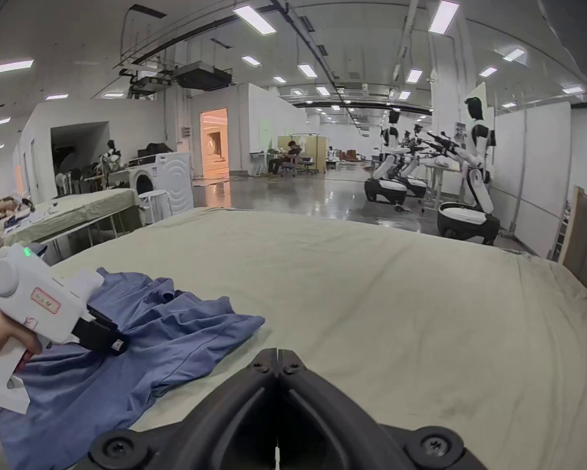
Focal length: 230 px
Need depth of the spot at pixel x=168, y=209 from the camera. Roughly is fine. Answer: 2330 mm
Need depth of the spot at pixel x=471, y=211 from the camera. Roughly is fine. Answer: 1977 mm
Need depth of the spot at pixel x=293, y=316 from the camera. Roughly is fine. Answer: 385 mm
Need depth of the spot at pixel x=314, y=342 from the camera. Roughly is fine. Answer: 326 mm
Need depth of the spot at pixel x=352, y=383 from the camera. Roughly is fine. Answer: 253 mm
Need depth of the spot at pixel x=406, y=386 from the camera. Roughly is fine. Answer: 241 mm
